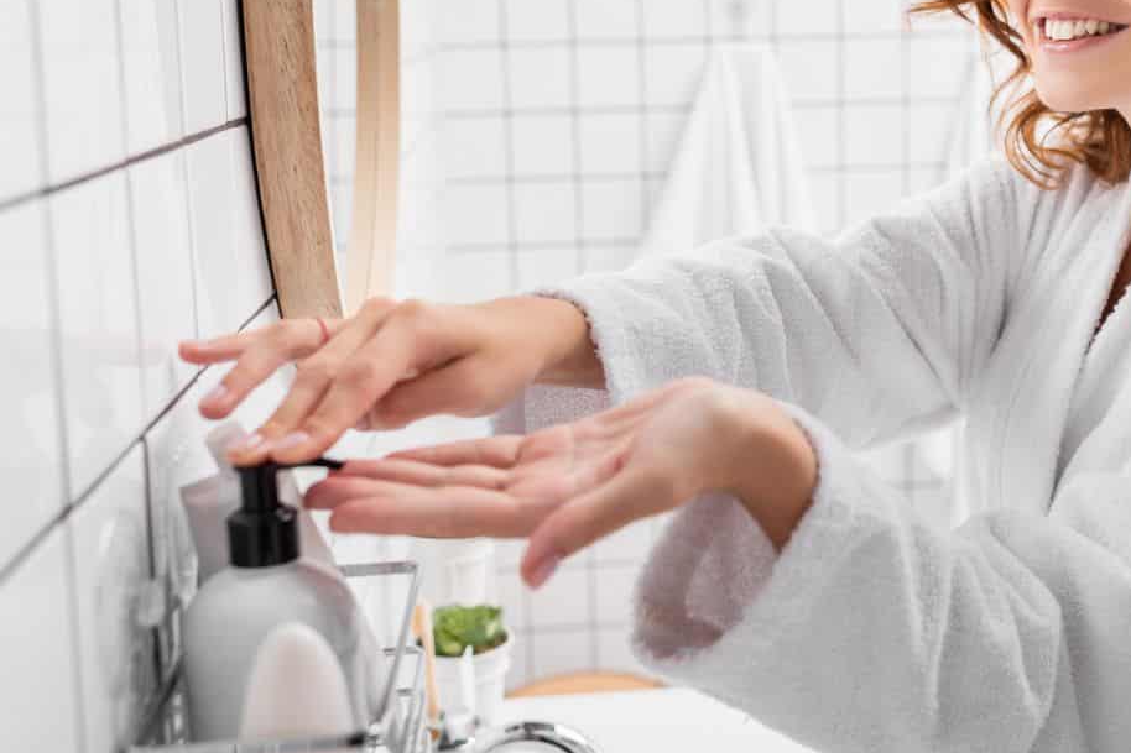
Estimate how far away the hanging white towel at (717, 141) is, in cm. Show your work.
Endpoints: (725, 44), (725, 239)
Actual size ≈ 30.3 cm
Size in the image = 239 − 44 = 195 px
Focal length ≈ 1390 px
Distance from the camera = focal length × actual size / size in the image = 1390 × 30.3 / 195 = 216.0 cm
